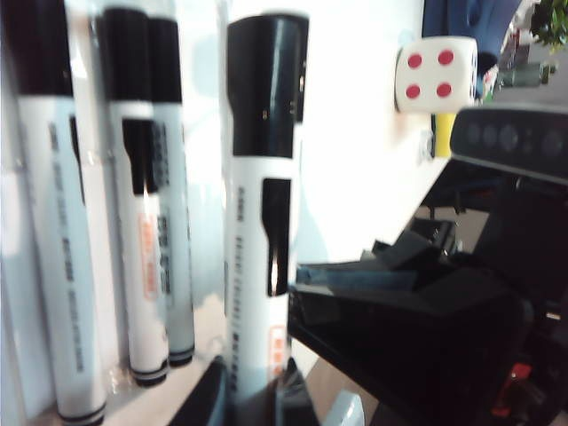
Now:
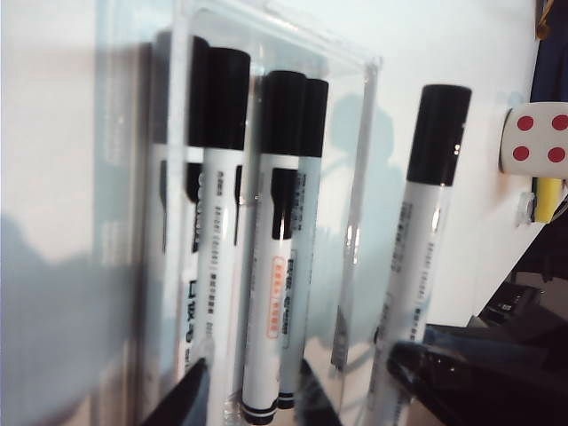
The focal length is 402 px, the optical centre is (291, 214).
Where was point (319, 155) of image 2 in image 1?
[178, 103]
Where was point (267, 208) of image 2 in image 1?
[123, 162]
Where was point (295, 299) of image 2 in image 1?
[174, 257]
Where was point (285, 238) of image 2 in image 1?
[150, 194]
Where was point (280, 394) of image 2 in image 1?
[171, 353]
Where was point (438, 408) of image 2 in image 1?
[314, 338]
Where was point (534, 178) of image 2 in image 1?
[433, 115]
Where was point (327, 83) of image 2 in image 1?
[175, 21]
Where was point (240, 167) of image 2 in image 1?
[73, 117]
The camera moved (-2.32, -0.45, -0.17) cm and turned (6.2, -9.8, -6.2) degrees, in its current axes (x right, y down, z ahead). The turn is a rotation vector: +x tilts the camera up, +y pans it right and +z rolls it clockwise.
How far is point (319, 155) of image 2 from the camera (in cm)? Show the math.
Same point in image 1: (178, 103)
Lens distortion: small
With the camera's turn undone = (178, 103) rotated by (-6.2, 9.8, 6.2) degrees = (261, 144)
Disparity in x = 261 - 319 = -58 px
Pixels from centre = 261 - 291 = -30 px
Depth = (focal length × move right - pixels from centre × move ahead) / disparity = (402 × (-2.32) - (-30) × (-0.17)) / (-58) = (-932.64 - 5.1) / (-58) = -937.74 / (-58) = 16.2 cm
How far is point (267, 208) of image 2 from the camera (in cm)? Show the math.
Same point in image 1: (123, 162)
Lens distortion: small
With the camera's turn undone = (123, 162) rotated by (-6.2, 9.8, 6.2) degrees = (204, 194)
Disparity in x = 204 - 267 = -63 px
Pixels from centre = 204 - 291 = -87 px
Depth = (focal length × move right - pixels from centre × move ahead) / disparity = (402 × (-2.32) - (-87) × (-0.17)) / (-63) = (-932.64 - 14.79) / (-63) = -947.43 / (-63) = 15.0 cm
